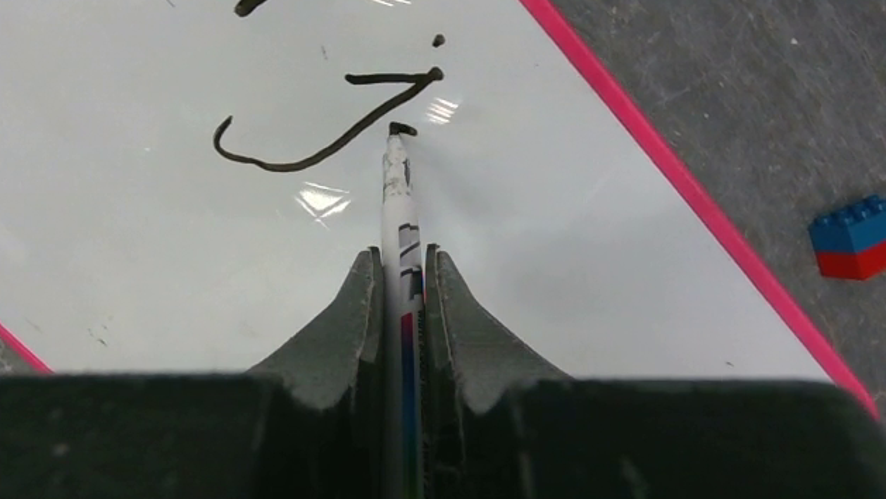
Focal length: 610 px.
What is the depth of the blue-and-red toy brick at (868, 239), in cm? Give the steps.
True size ≈ 5.1 cm
Opposite edges: (854, 201), (881, 272)
Size in the image = √((881 − 854)² + (272 − 201)²) = 76 px
Distance from the camera = focal length × true size ÷ size in the image = 610 × 5.1 ÷ 76 = 40.9 cm
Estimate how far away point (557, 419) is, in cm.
3.2
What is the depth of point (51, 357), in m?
0.28
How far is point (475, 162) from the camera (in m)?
0.19
